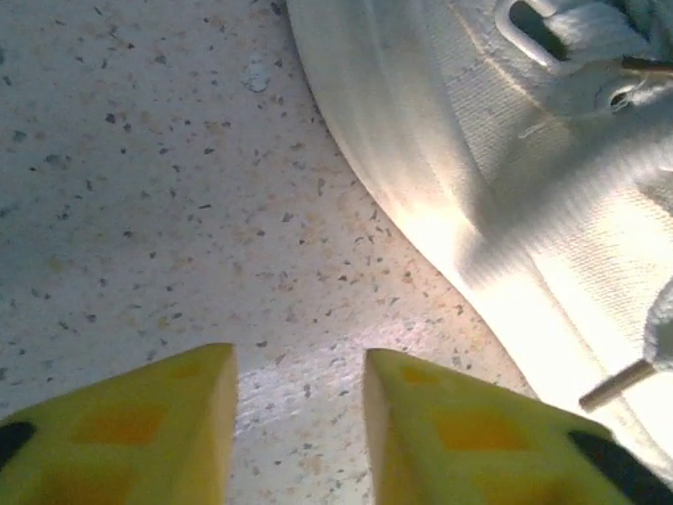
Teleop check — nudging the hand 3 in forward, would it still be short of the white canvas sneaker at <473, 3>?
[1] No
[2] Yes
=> [1]
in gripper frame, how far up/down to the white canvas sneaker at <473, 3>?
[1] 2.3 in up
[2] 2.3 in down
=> [1]
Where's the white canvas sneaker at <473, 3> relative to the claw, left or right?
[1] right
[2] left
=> [1]
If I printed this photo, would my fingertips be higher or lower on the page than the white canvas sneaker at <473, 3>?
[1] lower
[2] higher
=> [1]
